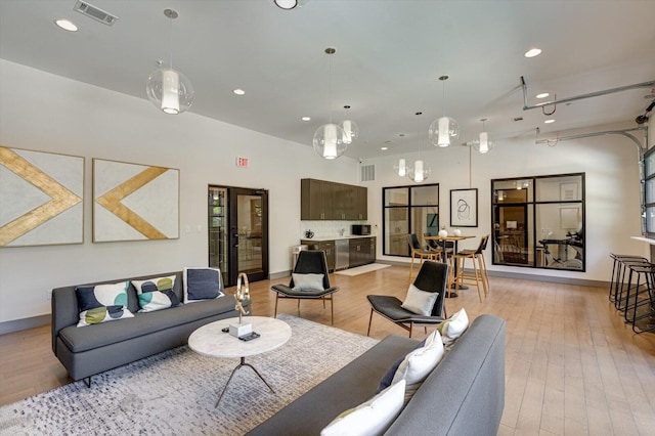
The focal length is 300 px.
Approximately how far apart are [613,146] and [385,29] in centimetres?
610

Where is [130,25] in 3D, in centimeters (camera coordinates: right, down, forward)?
(-194, -190, 298)

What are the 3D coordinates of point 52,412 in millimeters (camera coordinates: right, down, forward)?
(-2027, 1438, 2236)

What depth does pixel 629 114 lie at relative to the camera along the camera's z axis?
5.54 metres

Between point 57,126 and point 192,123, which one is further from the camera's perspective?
point 192,123

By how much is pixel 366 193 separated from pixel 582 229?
17.7 ft

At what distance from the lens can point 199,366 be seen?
2918mm

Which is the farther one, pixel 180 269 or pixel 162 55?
pixel 180 269

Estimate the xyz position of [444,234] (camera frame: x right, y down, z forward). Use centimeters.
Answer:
(226, 33, 585)

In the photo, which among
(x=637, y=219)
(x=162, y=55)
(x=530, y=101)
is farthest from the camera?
(x=637, y=219)

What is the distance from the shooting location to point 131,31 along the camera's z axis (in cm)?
308

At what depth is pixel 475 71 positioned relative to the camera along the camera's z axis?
3896mm

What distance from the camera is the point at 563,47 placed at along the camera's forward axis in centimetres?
335

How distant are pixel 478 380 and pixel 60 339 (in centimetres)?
332

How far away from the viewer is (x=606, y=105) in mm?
5125

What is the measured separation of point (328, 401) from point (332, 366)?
1.34 m

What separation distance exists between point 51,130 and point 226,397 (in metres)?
4.17

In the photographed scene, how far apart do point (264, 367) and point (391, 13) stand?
3.52 meters

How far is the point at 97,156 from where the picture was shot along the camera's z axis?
438 centimetres

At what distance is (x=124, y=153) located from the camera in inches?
182

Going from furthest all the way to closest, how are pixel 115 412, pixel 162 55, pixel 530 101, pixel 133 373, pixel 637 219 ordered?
pixel 637 219
pixel 530 101
pixel 162 55
pixel 133 373
pixel 115 412

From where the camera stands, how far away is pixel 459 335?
1924 millimetres

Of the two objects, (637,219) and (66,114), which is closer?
(66,114)
